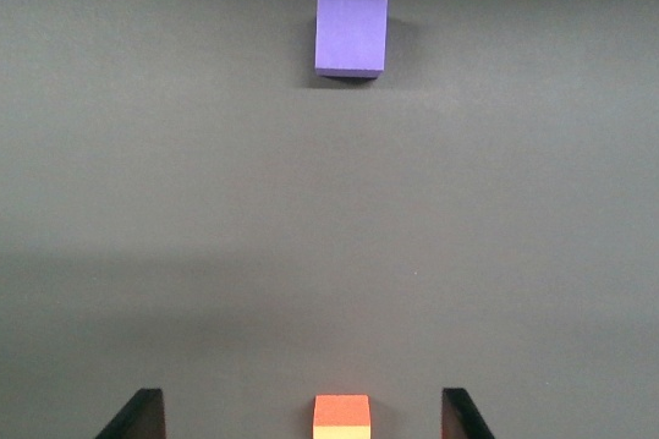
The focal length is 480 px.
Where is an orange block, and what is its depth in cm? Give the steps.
Location: (341, 416)
Endpoints: (313, 436), (369, 436)
Size in pixels = 369 - 313 = 56 px
Actual size ≈ 5.9 cm
Distance from the camera = focal length × actual size / size in pixels = 480 × 5.9 / 56 = 50.6 cm
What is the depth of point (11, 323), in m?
0.545
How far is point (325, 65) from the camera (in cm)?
42.6
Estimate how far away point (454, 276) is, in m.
0.520
